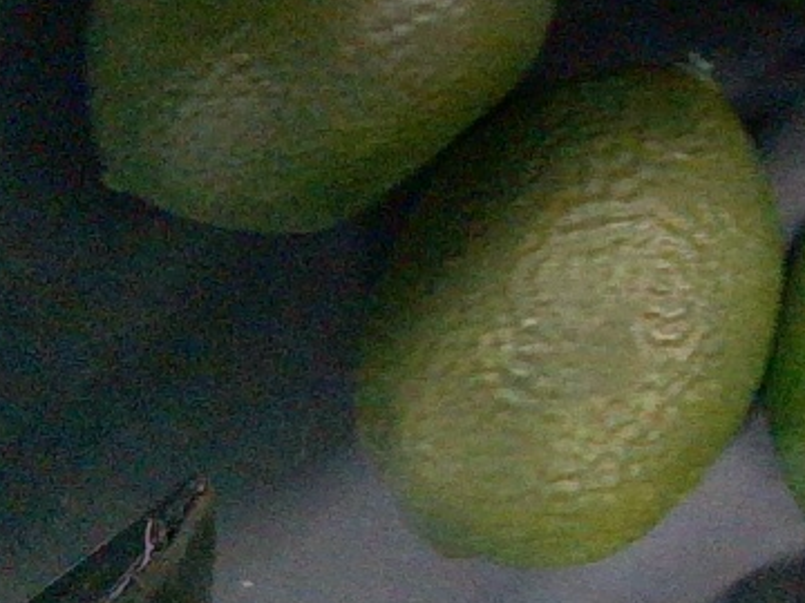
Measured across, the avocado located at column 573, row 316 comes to 6.5 cm.
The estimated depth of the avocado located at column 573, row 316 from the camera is 13.3 cm.
